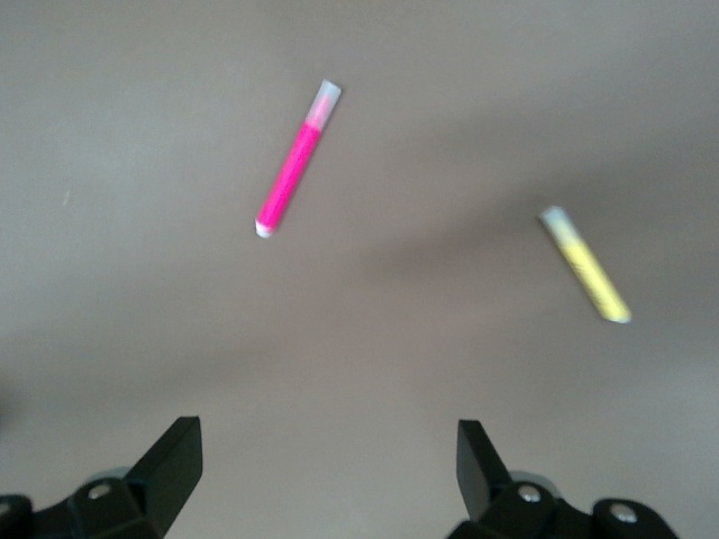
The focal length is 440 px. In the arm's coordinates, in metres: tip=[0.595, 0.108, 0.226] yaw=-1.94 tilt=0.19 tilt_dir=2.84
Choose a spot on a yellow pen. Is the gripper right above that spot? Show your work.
Yellow pen: pixel (588, 270)
Going straight down, the gripper lands at: (343, 257)
Gap right in the image ≈ 0.222 m
Gap up in the image ≈ -0.015 m
Image right, in the arm's axes = (cos(yaw), sin(yaw)) = (cos(-1.94), sin(-1.94)) = (-0.361, -0.933)
Image up, in the arm's axes = (-sin(yaw), cos(yaw)) = (0.933, -0.361)
Move = gap right · image right + gap up · image up = 0.222 · (-0.361, -0.933) + (-0.015) · (0.933, -0.361) = (-0.094, -0.202) m
New position = tip + move = (0.595, 0.108) + (-0.094, -0.202) = (0.501, -0.094) m
Distance to move = √((-0.094)² + (-0.202)²) = 0.223 m
Lined up (within 0.02 m)? 0.223 ≥ 0.02, so no
